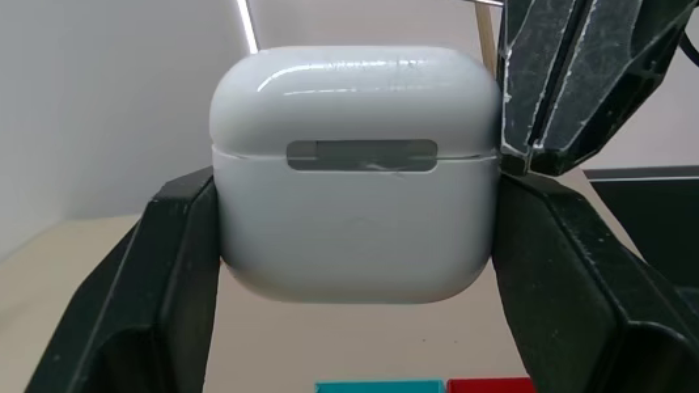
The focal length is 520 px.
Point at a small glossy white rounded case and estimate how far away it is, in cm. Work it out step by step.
Position in the image: (356, 160)
Edges: (215, 174), (498, 174)
Size in the image = 498 - 215 = 283 px
Physical size ≈ 4.7 cm
Depth = focal length · physical size / size in the image = 520 · 4.7 / 283 = 8.6 cm
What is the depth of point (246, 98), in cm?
8.1
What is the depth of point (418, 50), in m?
0.082
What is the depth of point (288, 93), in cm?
8.1
